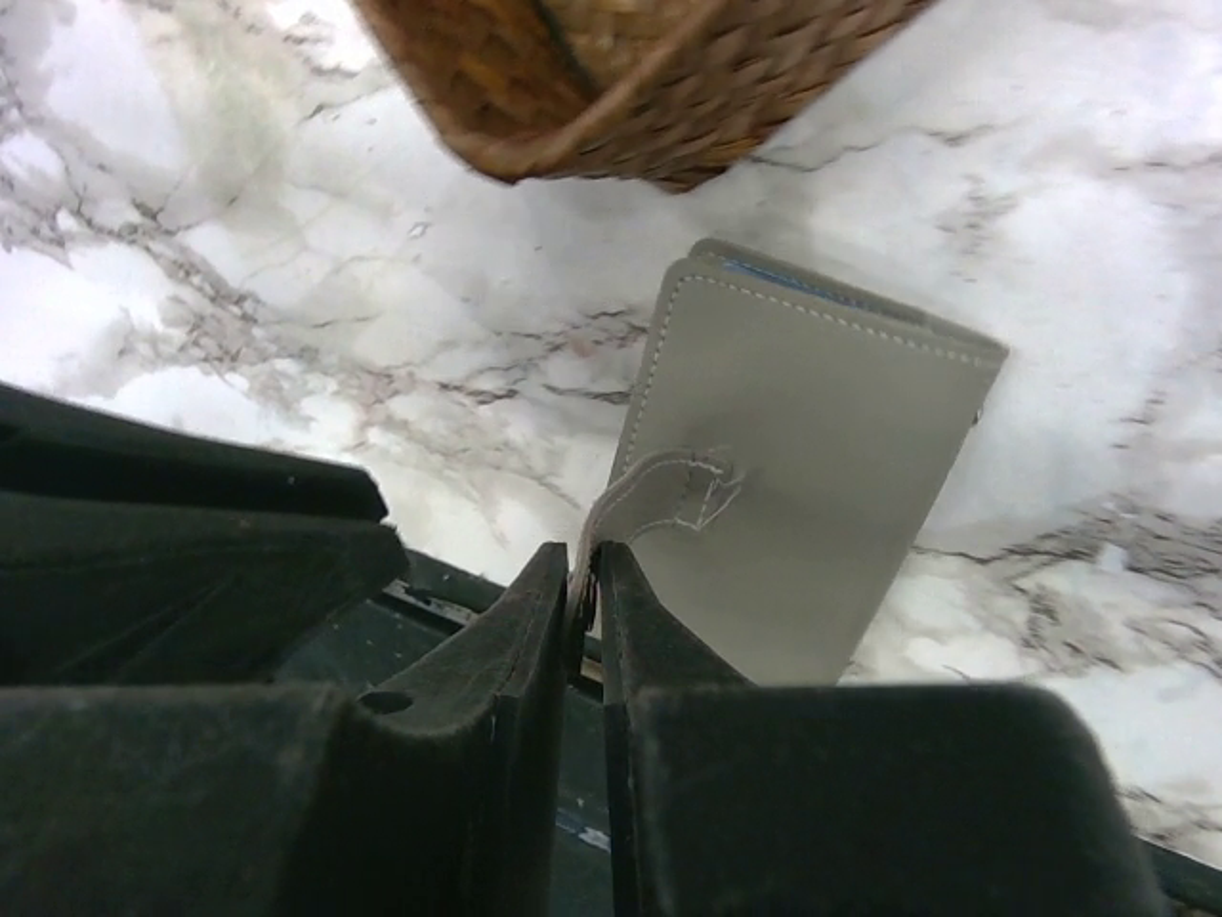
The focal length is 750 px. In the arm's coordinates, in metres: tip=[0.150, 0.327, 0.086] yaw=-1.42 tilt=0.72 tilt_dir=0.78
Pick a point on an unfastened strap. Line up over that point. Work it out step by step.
Unfastened strap: at (684, 488)
Going straight down, the gripper lands at: (664, 499)
Gap right in the image ≈ 0.005 m
Gap up in the image ≈ 0.003 m
Image right, in the arm's axes = (cos(yaw), sin(yaw)) = (cos(-1.42), sin(-1.42)) = (0.150, -0.989)
Image up, in the arm's axes = (-sin(yaw), cos(yaw)) = (0.989, 0.150)
Move = gap right × image right + gap up × image up = 0.005 × (0.150, -0.989) + 0.003 × (0.989, 0.150) = (0.004, -0.004) m
Target = tip + move = (0.150, 0.327) + (0.004, -0.004) = (0.154, 0.323) m
Distance to move = √(0.004² + (-0.004)²) = 0.006 m
Lined up to begin with (within 0.02 m)? 0.006 < 0.02, so yes
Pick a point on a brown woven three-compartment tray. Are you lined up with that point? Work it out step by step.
Brown woven three-compartment tray: at (659, 90)
Going straight down, the gripper lands at: (664, 499)
Gap right in the image ≈ 0.017 m
Gap up in the image ≈ 0.083 m
Image right, in the arm's axes = (cos(yaw), sin(yaw)) = (cos(-1.42), sin(-1.42)) = (0.150, -0.989)
Image up, in the arm's axes = (-sin(yaw), cos(yaw)) = (0.989, 0.150)
Move = gap right × image right + gap up × image up = 0.017 × (0.150, -0.989) + 0.083 × (0.989, 0.150) = (0.085, -0.004) m
Target = tip + move = (0.150, 0.327) + (0.085, -0.004) = (0.235, 0.323) m
Distance to move = √(0.085² + (-0.004)²) = 0.085 m
Lined up (within 0.02 m)? 0.085 ≥ 0.02, so no
